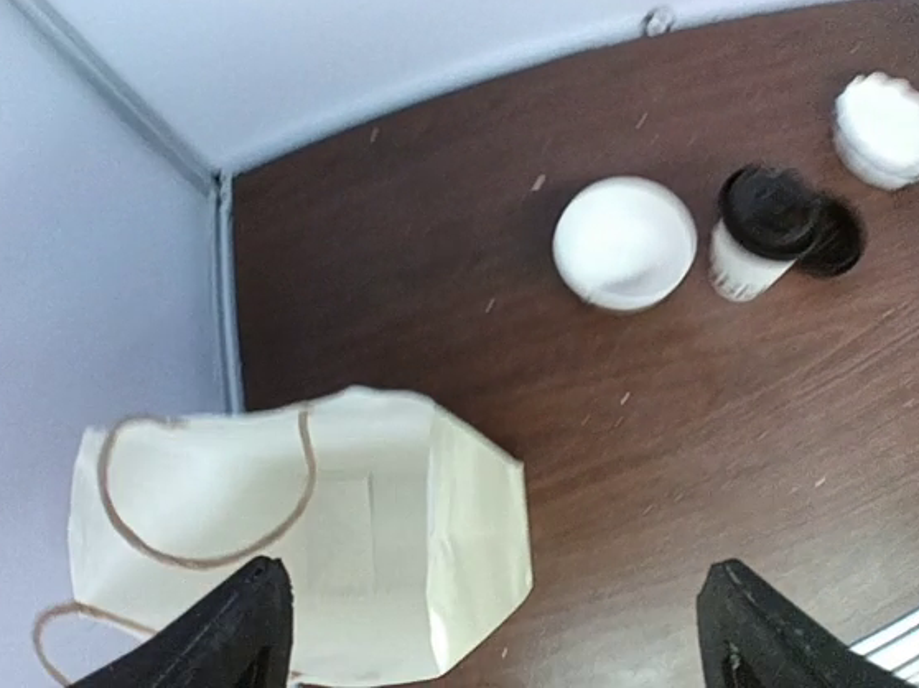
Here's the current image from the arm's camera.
What's the lateral misalignment of the bag located at x=297, y=542 relative to the jaws? Measure in millimetres. Just the number. Positive means right.
Answer: -87
how far do I still have to push forward to be even with the bag located at x=297, y=542
Measure in millimetres. Just the number.
Answer: 93
